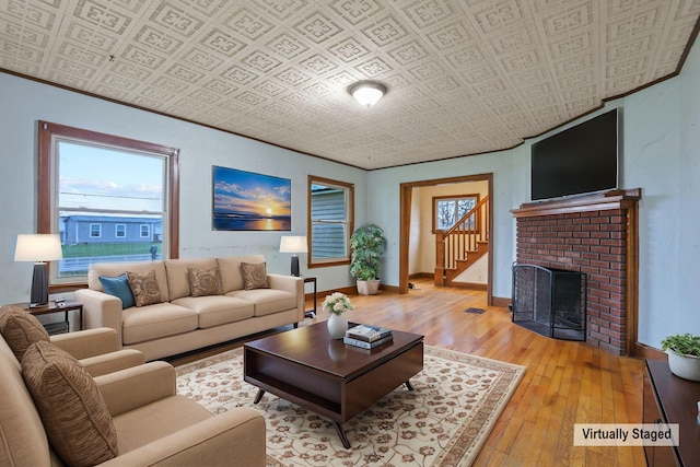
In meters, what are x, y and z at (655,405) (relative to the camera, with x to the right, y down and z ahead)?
(1.50, 0.84, 1.68)

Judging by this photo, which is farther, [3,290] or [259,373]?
[3,290]

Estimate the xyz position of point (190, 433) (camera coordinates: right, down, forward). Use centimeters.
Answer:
(-49, 62, 105)

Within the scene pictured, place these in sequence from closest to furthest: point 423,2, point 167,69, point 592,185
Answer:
point 423,2 → point 167,69 → point 592,185

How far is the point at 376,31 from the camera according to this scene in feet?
7.81

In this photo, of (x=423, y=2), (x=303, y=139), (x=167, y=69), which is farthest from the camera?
(x=303, y=139)

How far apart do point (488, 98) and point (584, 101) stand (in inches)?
41.1

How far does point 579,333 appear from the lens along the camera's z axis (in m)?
3.94

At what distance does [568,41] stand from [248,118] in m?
3.28

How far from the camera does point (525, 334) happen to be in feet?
13.3

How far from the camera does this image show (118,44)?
2580 mm

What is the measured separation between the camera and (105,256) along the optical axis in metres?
3.72

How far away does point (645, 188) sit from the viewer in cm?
325

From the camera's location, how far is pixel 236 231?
479 cm

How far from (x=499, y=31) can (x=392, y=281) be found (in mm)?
5182

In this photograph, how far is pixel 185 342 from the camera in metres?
3.13

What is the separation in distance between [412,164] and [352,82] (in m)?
3.68

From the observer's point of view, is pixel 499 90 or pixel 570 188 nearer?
pixel 499 90

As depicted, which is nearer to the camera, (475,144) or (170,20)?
(170,20)

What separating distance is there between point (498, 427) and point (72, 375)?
2.23m

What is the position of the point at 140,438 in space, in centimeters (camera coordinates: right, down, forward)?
(-79, 77, 129)

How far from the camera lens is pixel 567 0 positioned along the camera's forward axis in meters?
2.06

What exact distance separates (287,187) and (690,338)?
4812 millimetres
